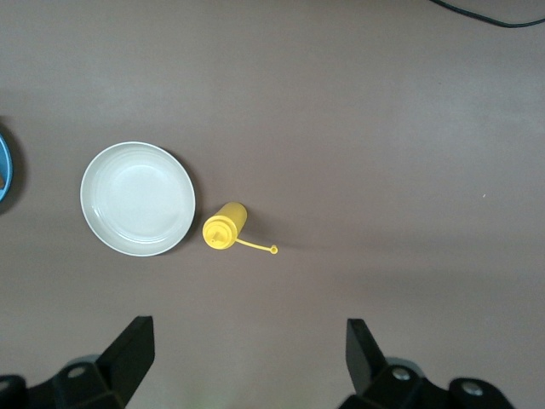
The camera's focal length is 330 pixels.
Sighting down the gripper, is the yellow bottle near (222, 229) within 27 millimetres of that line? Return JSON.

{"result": false}

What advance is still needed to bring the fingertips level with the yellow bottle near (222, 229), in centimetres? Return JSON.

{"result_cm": 27}

